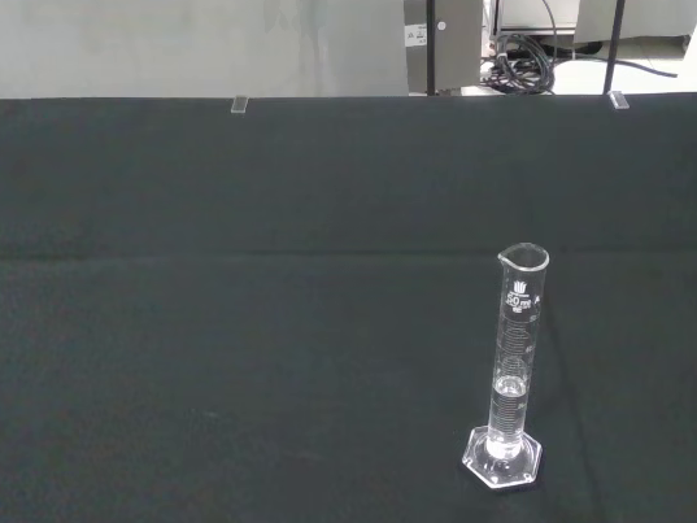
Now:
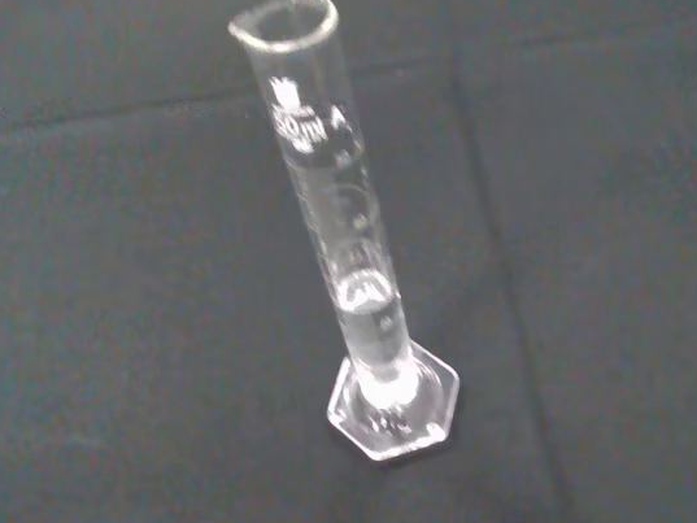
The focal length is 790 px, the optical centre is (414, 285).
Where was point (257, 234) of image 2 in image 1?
[408, 343]
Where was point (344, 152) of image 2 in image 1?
[534, 315]
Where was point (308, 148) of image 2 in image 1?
[519, 311]
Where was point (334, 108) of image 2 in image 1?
[537, 296]
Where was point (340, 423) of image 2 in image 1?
[469, 464]
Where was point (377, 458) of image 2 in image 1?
[492, 487]
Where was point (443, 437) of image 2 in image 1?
[531, 481]
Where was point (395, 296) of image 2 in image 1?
[525, 393]
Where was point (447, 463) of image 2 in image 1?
[534, 496]
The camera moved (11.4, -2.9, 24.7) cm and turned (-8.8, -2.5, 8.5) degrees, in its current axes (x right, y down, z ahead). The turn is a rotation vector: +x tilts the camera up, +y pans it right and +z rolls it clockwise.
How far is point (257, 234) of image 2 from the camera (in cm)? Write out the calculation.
Same point in image 1: (408, 343)
Lens distortion: small
With the camera's turn undone = (408, 343) rotated by (8.8, 2.5, -8.5) degrees = (442, 220)
Shift in x = 442 − 257 = 185 px
Pixels from centre = 442 − 414 = 28 px
Depth = (focal length × move right − pixels from centre × move ahead) / shift = (790 × 11.4 − 28 × 24.7) / 185 = (9006 − 691.6) / 185 = 8314.4 / 185 = 44.9 cm
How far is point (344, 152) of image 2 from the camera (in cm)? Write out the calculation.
Same point in image 1: (534, 315)
Lens distortion: small
With the camera's turn undone = (534, 315) rotated by (8.8, 2.5, -8.5) degrees = (565, 172)
Shift in x = 565 − 344 = 221 px
Pixels from centre = 565 − 414 = 151 px
Depth = (focal length × move right − pixels from centre × move ahead) / shift = (790 × 11.4 − 151 × 24.7) / 221 = (9006 − 3729.7) / 221 = 5276.3 / 221 = 23.9 cm
